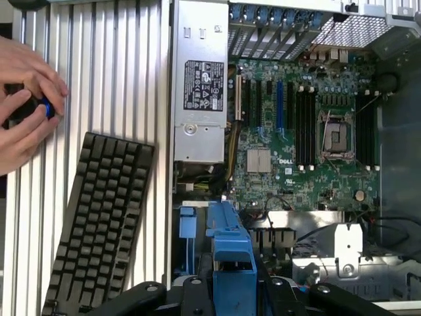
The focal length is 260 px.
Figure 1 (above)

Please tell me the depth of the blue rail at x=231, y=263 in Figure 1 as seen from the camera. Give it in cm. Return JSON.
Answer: {"result_cm": 12.6}
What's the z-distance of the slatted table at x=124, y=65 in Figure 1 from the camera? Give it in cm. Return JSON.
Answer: {"result_cm": 49.0}
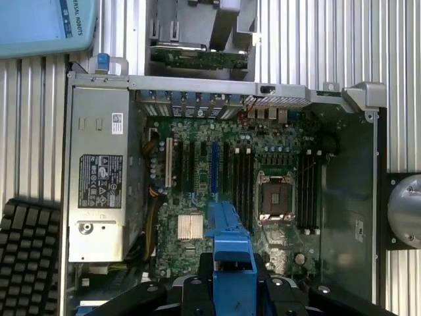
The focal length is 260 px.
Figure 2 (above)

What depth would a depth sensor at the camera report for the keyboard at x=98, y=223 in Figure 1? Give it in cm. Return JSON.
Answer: {"result_cm": 44.6}
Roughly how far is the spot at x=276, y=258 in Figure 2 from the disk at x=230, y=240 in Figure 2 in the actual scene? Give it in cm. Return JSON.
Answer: {"result_cm": 39.7}
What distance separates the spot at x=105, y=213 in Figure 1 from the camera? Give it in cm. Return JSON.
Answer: {"result_cm": 44.3}
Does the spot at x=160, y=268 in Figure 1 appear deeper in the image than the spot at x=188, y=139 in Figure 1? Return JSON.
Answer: {"result": true}
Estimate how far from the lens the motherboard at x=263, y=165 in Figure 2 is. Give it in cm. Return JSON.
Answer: {"result_cm": 48.3}
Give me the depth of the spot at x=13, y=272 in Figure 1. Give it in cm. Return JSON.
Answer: {"result_cm": 45.4}
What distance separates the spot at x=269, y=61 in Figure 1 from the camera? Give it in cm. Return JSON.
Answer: {"result_cm": 49.9}
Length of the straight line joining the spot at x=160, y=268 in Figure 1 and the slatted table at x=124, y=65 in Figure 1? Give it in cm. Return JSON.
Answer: {"result_cm": 38.6}
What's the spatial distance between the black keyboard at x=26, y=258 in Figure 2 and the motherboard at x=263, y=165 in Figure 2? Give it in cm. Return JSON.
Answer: {"result_cm": 43.6}
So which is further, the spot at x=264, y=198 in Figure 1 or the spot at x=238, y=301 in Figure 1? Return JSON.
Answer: {"result": "spot at x=264, y=198 in Figure 1"}
